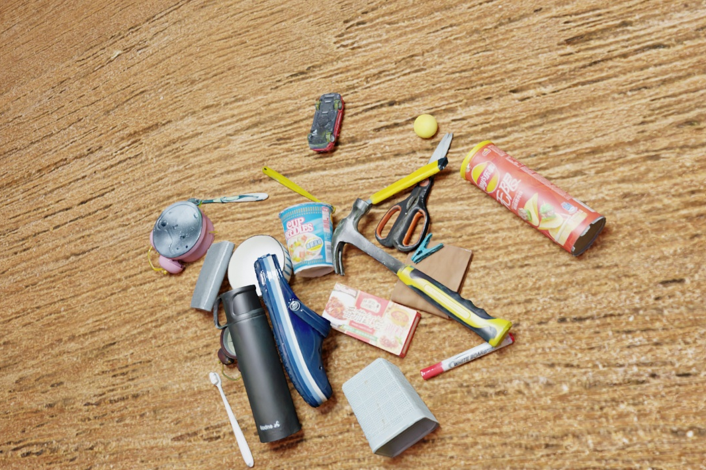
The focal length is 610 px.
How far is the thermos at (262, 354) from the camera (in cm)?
97.8
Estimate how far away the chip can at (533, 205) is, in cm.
90.8
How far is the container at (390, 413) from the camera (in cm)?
88.8
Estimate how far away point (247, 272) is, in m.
1.041
